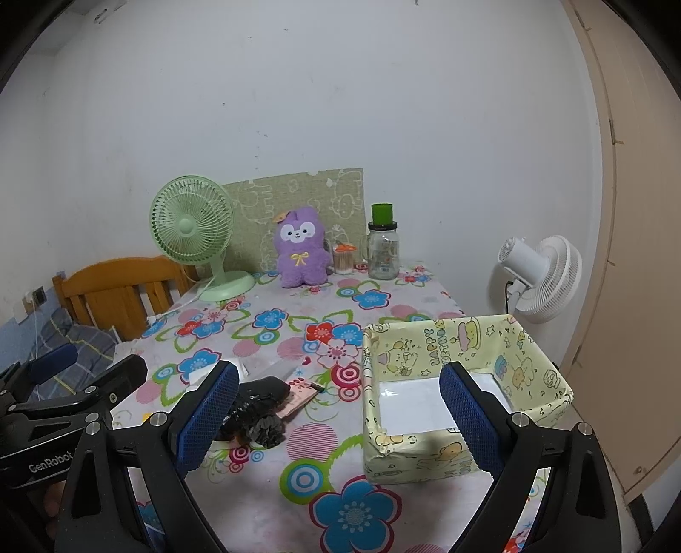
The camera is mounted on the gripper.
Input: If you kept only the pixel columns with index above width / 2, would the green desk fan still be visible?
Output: No
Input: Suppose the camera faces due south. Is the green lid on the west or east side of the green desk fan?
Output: West
